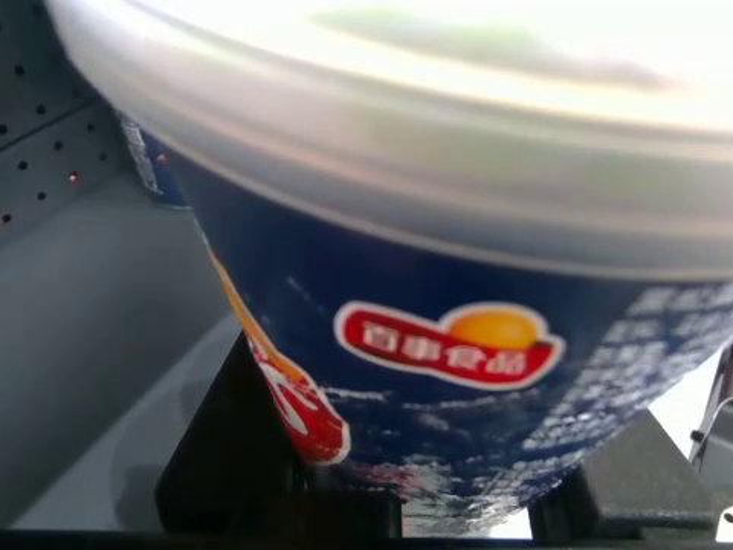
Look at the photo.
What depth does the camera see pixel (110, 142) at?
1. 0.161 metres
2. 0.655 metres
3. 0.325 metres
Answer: 3
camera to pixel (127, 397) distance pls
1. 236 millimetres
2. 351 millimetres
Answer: 1
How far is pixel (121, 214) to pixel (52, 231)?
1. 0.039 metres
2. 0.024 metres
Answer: 1
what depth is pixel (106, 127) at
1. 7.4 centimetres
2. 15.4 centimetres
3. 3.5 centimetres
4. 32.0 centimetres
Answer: 4
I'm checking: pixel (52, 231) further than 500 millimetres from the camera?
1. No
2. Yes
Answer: 1
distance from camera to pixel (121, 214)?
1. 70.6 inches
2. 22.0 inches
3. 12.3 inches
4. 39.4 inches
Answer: 3
